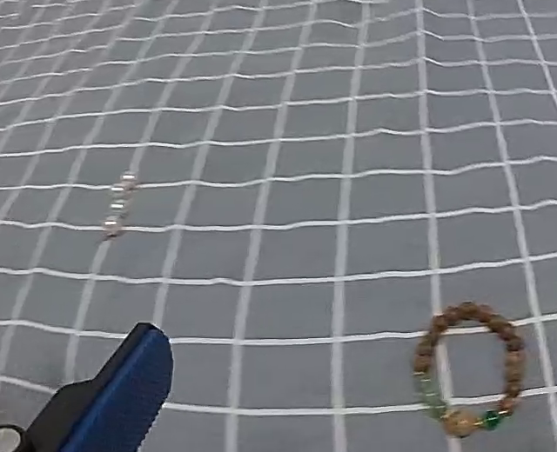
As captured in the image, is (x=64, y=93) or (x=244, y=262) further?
(x=64, y=93)

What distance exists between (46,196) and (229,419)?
0.22m

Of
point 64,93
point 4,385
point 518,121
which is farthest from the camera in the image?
point 64,93

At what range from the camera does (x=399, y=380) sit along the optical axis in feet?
0.78

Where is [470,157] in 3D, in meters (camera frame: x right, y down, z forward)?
(0.119, -0.042, 0.316)

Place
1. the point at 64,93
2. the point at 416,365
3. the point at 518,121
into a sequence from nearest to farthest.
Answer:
the point at 416,365 < the point at 518,121 < the point at 64,93

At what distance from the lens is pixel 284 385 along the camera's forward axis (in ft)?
0.81

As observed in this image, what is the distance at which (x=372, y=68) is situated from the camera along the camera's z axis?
1.277 ft

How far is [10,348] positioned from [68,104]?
8.93 inches

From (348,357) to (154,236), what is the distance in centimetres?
14.2

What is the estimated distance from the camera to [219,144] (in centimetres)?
36.5

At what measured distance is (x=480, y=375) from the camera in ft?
0.75

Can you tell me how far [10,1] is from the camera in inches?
24.44

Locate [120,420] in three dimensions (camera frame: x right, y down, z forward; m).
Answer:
(-0.031, 0.036, 0.094)

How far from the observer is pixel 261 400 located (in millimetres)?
245

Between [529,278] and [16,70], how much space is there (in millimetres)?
509

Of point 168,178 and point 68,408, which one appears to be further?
point 168,178

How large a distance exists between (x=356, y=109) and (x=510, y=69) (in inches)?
4.96

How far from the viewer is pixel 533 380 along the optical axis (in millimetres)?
221

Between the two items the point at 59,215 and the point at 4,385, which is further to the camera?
the point at 59,215

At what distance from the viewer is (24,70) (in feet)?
1.63

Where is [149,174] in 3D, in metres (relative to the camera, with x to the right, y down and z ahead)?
(-0.089, -0.034, 0.359)

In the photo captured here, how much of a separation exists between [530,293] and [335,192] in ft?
0.42
